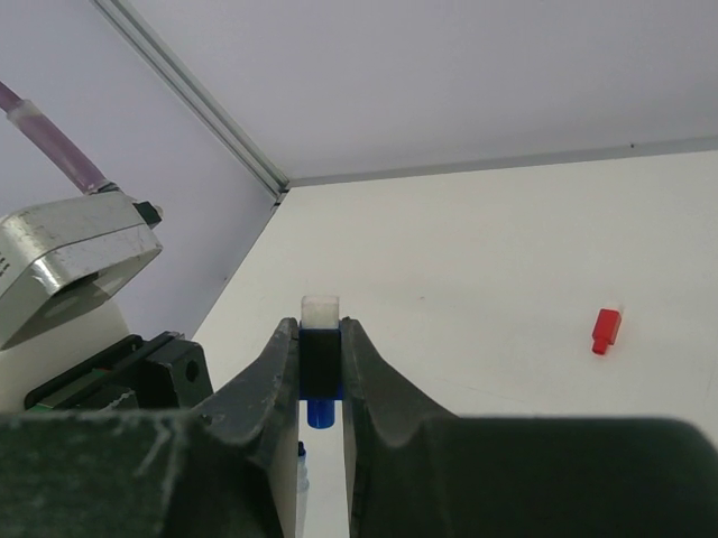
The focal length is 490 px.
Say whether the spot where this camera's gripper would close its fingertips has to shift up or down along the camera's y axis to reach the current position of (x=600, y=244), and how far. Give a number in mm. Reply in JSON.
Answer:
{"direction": "up", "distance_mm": 39}

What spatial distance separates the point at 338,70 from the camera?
0.570 m

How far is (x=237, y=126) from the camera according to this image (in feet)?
2.512

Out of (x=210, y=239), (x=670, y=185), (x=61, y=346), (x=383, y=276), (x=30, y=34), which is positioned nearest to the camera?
(x=61, y=346)

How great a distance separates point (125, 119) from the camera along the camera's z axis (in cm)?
67.5

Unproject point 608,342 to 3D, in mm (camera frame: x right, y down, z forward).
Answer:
(179, 53, 360)

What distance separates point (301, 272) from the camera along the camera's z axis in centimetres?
63.4

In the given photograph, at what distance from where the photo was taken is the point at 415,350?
1.496ft

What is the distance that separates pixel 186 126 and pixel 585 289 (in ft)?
2.026

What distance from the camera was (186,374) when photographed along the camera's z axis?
17.3 centimetres

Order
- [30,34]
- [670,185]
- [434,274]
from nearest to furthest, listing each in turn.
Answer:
1. [670,185]
2. [434,274]
3. [30,34]

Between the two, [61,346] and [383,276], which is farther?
[383,276]

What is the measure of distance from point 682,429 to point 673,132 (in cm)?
51.1

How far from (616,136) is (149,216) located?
47.0cm

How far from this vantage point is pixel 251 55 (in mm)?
616

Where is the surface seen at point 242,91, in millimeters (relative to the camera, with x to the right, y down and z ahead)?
(-167, -255, 686)

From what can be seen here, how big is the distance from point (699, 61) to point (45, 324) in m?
0.476

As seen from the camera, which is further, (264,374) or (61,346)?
(61,346)

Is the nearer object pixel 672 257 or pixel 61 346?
pixel 61 346

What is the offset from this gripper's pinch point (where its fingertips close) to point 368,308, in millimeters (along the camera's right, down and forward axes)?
(20, 24, 375)

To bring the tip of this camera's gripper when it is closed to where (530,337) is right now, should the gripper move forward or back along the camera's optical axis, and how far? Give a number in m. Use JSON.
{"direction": "forward", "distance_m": 0.254}

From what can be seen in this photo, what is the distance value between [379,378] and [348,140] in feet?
1.999

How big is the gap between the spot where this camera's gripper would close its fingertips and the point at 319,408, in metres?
0.025

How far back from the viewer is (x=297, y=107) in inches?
25.99

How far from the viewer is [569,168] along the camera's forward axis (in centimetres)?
49.3

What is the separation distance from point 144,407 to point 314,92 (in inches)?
21.00

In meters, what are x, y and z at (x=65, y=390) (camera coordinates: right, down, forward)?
(-0.089, 0.037, 0.141)
